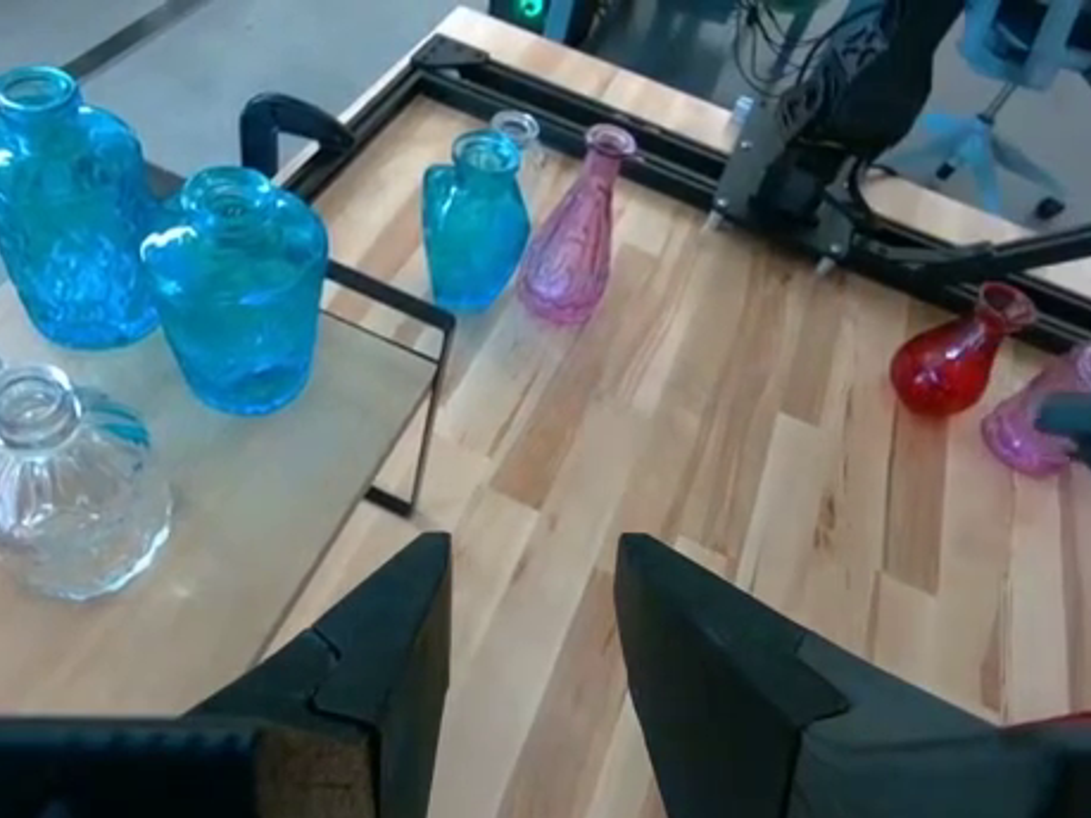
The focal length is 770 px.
[request] Estimate how far the slim pink vase at (562,274) lies from the red vase at (942,360) in the physical scene. Round it. Tell me briefly.
[reply] Roughly 0.30 m in a straight line.
[request] Estimate how far the blue vase at (55,174) lies from the small teal vase at (474,200) in the physical scene. Round it. Tell me briefly.
[reply] Roughly 0.29 m in a straight line.
[request] Width of the small teal vase at (474,200) greater than 0.039 m? True or false?
[reply] True.
[request] How long is the small teal vase at (474,200) please? Round it. Tell me briefly.
[reply] Around 0.13 m long.
[request] Which one is more distant from the lens: the small teal vase at (474,200) or the blue vase at (55,174)? Tell me briefly.
[reply] The small teal vase, by depth.
